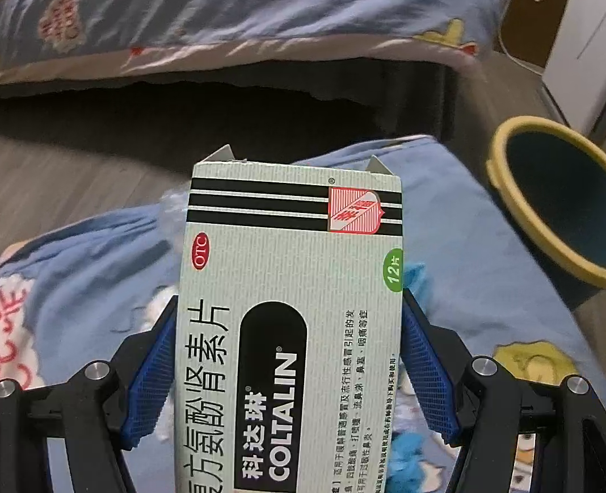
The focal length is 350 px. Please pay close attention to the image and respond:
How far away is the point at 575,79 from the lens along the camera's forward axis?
2.331ft

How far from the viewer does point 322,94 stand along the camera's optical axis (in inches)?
21.35

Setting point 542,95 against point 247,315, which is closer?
point 247,315

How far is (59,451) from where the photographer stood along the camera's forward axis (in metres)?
0.18

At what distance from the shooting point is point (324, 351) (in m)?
0.10

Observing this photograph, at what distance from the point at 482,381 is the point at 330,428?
4.8cm

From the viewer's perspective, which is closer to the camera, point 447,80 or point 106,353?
point 106,353

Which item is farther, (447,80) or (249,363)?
(447,80)

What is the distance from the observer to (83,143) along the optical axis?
705 millimetres

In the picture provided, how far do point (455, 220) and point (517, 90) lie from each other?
1001 mm

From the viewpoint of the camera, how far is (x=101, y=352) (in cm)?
23.2

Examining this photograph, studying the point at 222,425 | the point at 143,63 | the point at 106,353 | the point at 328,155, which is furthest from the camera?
the point at 143,63

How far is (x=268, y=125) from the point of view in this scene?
742 mm

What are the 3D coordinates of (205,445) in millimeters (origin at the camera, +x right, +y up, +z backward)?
(-29, -63, -94)

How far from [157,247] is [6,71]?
862 mm

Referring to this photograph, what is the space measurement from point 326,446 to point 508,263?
0.880 feet

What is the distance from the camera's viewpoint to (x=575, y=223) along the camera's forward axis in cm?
43.0

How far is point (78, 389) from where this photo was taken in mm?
64

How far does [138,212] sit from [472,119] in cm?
85.4

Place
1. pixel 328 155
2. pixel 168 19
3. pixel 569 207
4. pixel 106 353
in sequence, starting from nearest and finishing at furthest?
pixel 106 353, pixel 328 155, pixel 569 207, pixel 168 19

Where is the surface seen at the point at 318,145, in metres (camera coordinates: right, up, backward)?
(0.034, 0.212, -0.713)

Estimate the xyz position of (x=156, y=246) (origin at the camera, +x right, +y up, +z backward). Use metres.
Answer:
(-0.123, -0.002, -0.277)

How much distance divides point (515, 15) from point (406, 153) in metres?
1.23
